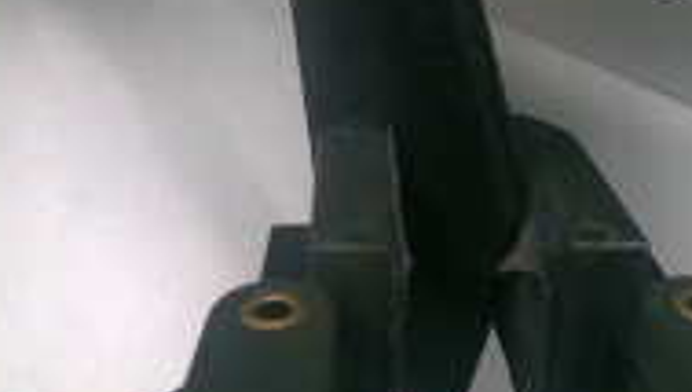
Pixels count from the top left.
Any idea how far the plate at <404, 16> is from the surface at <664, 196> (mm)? approximately 81mm
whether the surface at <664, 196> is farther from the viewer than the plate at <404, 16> yes
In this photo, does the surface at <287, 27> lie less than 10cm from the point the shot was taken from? no
